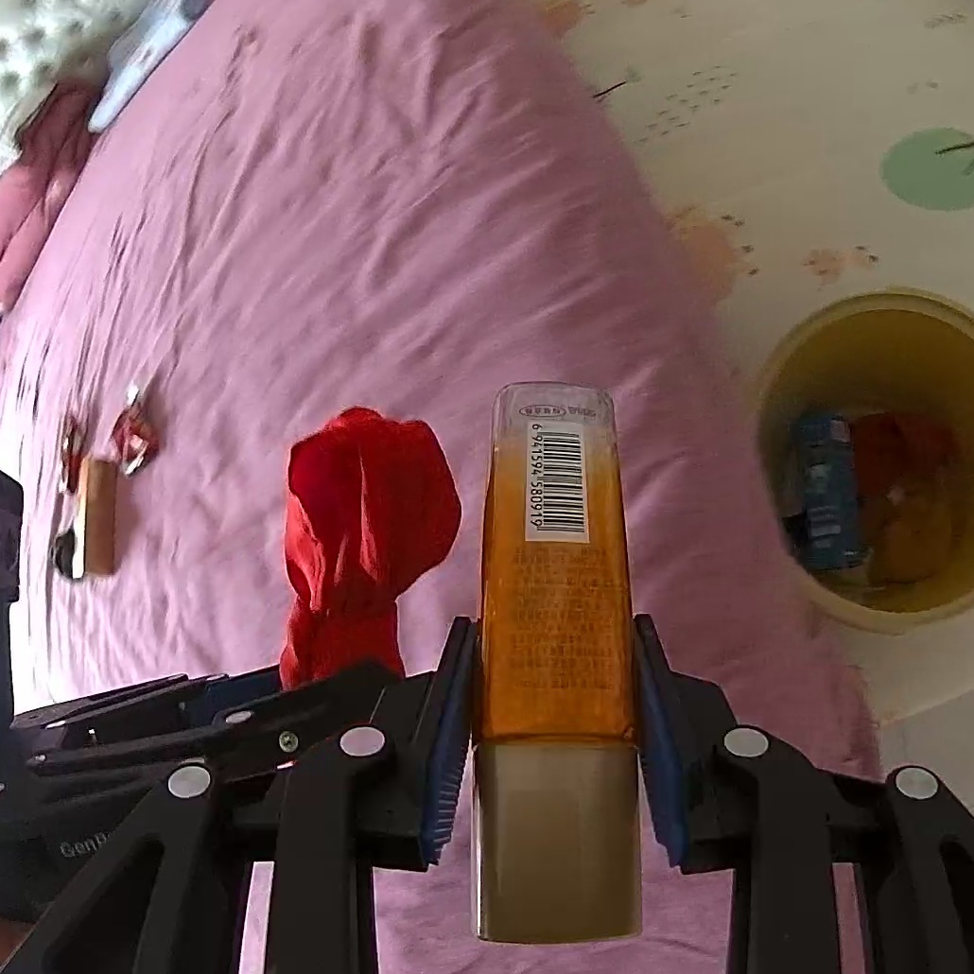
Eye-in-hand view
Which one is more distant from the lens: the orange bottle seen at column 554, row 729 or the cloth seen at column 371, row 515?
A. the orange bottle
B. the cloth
B

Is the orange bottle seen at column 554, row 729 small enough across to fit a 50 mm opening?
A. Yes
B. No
A

